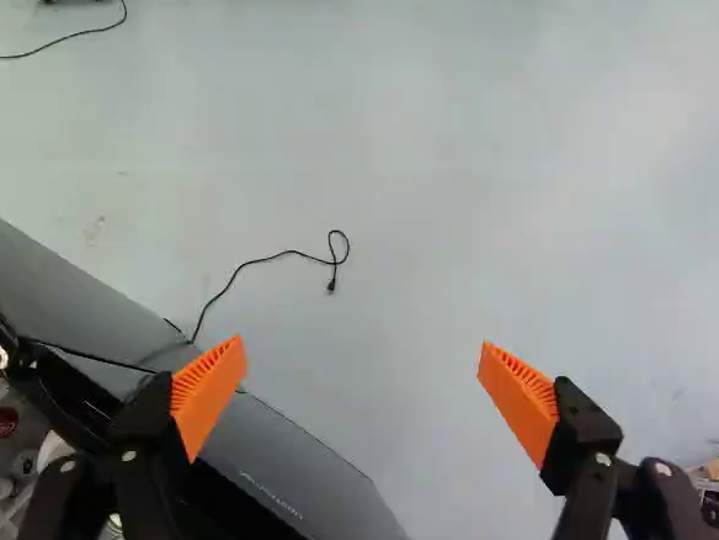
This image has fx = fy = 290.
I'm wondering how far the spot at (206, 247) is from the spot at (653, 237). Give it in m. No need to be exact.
2.12
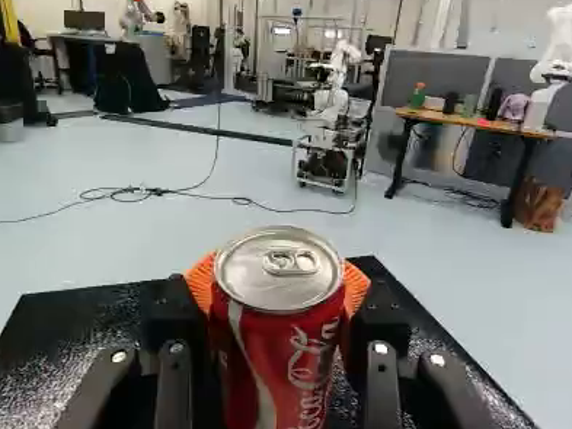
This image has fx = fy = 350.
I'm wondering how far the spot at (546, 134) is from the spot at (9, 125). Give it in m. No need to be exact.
4.61
